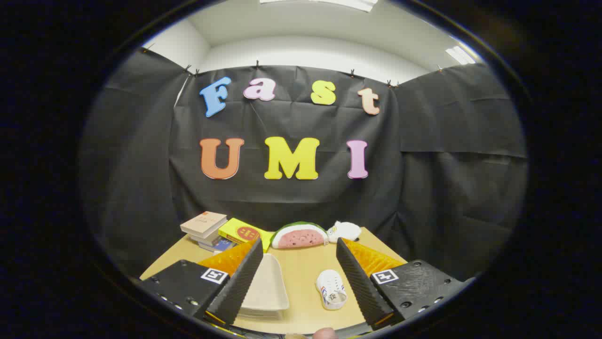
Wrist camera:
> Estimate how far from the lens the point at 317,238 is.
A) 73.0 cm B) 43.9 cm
A) 73.0 cm
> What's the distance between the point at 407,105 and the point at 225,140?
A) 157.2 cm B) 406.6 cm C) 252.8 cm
A) 157.2 cm
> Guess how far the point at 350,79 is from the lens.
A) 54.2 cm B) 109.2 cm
B) 109.2 cm
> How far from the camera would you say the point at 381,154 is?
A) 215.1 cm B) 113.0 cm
B) 113.0 cm
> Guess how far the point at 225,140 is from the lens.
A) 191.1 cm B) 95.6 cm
B) 95.6 cm
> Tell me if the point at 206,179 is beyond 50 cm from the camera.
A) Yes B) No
A) Yes
